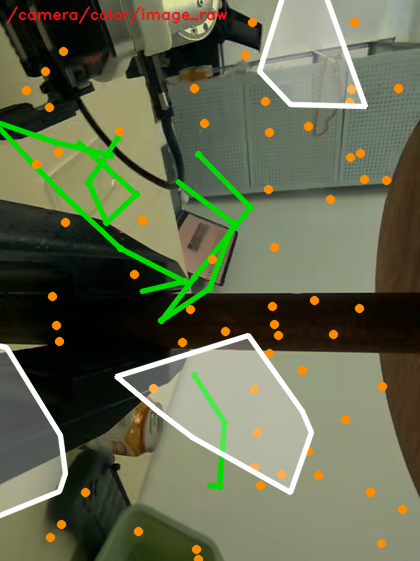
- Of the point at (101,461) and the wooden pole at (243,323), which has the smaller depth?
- The nearer one is the wooden pole at (243,323).
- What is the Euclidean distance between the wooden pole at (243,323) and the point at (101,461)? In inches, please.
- Roughly 17.4 inches.
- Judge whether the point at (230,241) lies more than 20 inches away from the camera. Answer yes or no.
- Yes.
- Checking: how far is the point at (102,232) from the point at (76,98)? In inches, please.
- Somewhere around 7.2 inches.
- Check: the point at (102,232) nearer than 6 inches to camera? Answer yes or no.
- Yes.
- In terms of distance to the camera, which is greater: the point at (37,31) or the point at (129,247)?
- The point at (37,31) is deeper.
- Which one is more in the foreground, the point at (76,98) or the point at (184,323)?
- The point at (184,323), I think.
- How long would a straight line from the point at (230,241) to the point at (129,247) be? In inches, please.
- I get 47.6 inches.
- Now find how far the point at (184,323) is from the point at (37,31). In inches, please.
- My estimate is 7.1 inches.
